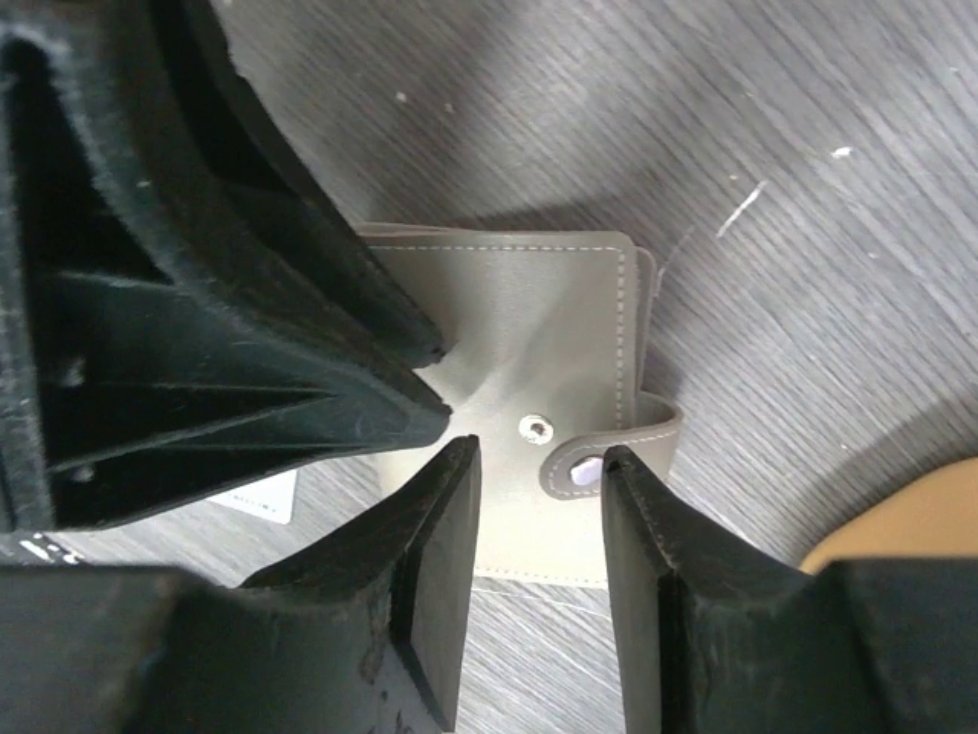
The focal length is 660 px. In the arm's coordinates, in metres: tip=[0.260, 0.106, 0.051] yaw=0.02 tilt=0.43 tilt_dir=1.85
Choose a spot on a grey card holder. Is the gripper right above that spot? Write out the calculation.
Grey card holder: pixel (534, 298)
Spot straight below the gripper: (550, 406)
Error right in the picture ≈ -0.004 m
Error up in the picture ≈ 0.029 m
Picture right, in the arm's axes = (cos(yaw), sin(yaw)) = (cos(0.02), sin(0.02)) = (1.000, 0.020)
Picture up, in the arm's axes = (-sin(yaw), cos(yaw)) = (-0.020, 1.000)
Move = error right × picture right + error up × picture up = -0.004 × (1.000, 0.020) + 0.029 × (-0.020, 1.000) = (-0.005, 0.029) m
Goal = tip + move = (0.260, 0.106) + (-0.005, 0.029) = (0.255, 0.135) m
Length of the move = √((-0.005)² + 0.029²) = 0.029 m
Lined up (within 0.02 m)? 0.029 ≥ 0.02, so no
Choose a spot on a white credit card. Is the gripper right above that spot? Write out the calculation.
White credit card: pixel (274, 508)
Spot straight below the gripper: (550, 406)
Error right in the picture ≈ -0.099 m
Error up in the picture ≈ -0.060 m
Picture right, in the arm's axes = (cos(yaw), sin(yaw)) = (cos(0.02), sin(0.02)) = (1.000, 0.020)
Picture up, in the arm's axes = (-sin(yaw), cos(yaw)) = (-0.020, 1.000)
Move = error right × picture right + error up × picture up = -0.099 × (1.000, 0.020) + (-0.060) × (-0.020, 1.000) = (-0.098, -0.062) m
Goal = tip + move = (0.260, 0.106) + (-0.098, -0.062) = (0.162, 0.044) m
Length of the move = √((-0.098)² + (-0.062)²) = 0.116 m
Lined up (within 0.02 m)? 0.116 ≥ 0.02, so no
